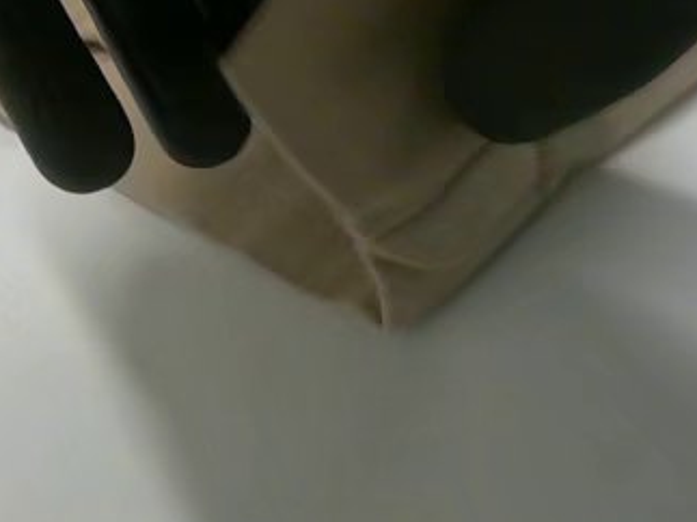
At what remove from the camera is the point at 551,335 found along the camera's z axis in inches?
4.93

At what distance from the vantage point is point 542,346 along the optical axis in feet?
0.410

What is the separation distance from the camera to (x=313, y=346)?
14.1 centimetres

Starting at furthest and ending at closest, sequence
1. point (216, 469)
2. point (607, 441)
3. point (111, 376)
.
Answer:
point (111, 376) → point (216, 469) → point (607, 441)

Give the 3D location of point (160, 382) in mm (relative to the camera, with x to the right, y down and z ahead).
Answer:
(-33, 21, 150)

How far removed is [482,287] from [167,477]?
0.058m

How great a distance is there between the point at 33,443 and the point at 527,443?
0.294 ft

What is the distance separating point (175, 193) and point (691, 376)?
0.108 m

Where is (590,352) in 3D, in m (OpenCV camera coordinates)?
(0.034, 0.013, 0.122)

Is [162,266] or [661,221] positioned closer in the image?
[661,221]

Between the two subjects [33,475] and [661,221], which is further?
[33,475]

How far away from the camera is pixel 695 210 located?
0.421 ft

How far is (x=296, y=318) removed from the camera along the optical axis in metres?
0.146

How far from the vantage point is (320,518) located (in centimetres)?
12.2

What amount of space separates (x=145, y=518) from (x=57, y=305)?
59mm

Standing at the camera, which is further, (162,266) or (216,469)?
(162,266)

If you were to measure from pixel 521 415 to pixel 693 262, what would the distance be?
33 mm

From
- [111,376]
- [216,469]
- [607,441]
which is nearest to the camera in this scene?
[607,441]

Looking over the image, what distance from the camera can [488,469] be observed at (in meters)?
0.117

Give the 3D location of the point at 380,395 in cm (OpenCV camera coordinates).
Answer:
(0.5, 2.0, 13.0)

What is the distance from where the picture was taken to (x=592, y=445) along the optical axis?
4.49 inches

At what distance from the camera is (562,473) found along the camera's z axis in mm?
113
